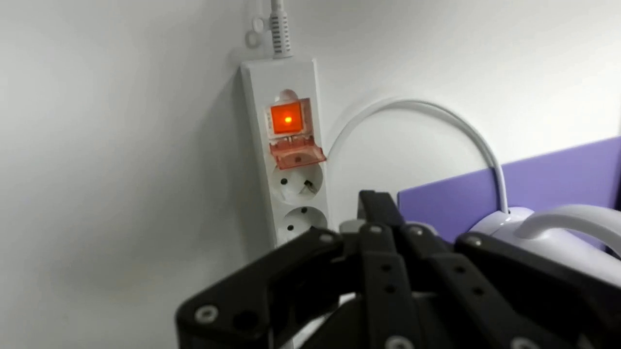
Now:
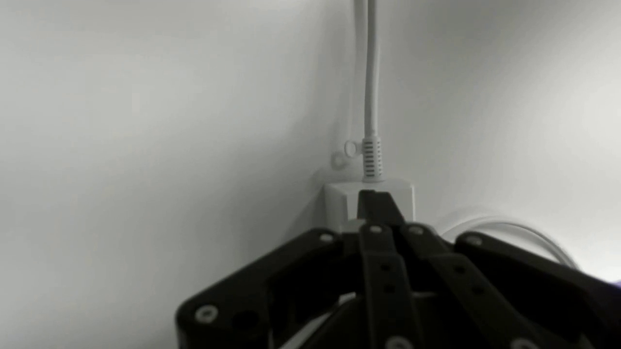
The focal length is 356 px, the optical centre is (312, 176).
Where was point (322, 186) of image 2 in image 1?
[238, 66]
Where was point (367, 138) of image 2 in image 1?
[274, 13]
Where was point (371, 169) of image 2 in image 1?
[279, 45]
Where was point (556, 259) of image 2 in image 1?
[465, 136]
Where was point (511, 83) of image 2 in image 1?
out of view
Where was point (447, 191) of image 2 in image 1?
[362, 71]
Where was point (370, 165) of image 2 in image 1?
[278, 40]
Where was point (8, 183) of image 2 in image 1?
out of view
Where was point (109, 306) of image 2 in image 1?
[49, 174]
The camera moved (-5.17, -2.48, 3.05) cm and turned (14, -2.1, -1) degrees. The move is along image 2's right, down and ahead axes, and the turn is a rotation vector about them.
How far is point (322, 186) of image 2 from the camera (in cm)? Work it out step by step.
Same point in image 1: (238, 66)
Lens distortion: small
With the camera's turn undone = (238, 66) rotated by (-14, 2.1, 1) degrees = (256, 156)
Shift in x = 256 - 322 = -66 px
Pixels from centre = 256 - 312 = -56 px
Depth = (focal length * move right - pixels from centre * move ahead) / shift = (356 * (-5.17) - (-56) * 3.05) / (-66) = (-1840.52 - (-170.8)) / (-66) = -1669.72 / (-66) = 25.3 cm
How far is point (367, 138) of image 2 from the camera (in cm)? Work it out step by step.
Same point in image 1: (274, 13)
Lens distortion: small
With the camera's turn undone = (274, 13) rotated by (-14, 2.1, 1) degrees = (291, 109)
Shift in x = 291 - 367 = -76 px
Pixels from centre = 291 - 312 = -21 px
Depth = (focal length * move right - pixels from centre * move ahead) / shift = (356 * (-5.17) - (-21) * 3.05) / (-76) = (-1840.52 - (-64.05)) / (-76) = -1776.47 / (-76) = 23.4 cm
